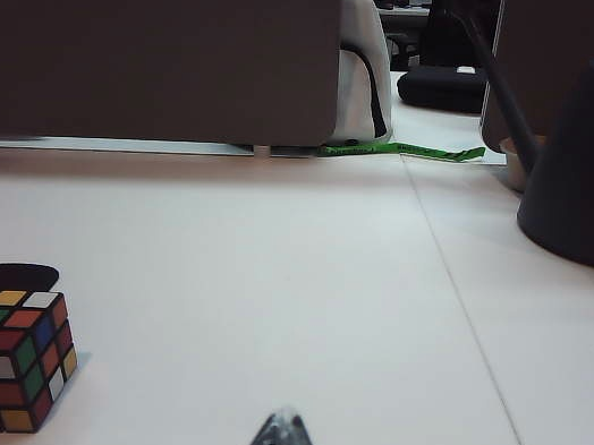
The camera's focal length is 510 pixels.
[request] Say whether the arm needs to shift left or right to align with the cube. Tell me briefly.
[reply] Left!
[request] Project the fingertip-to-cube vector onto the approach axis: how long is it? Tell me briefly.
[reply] 0.129 m ahead.
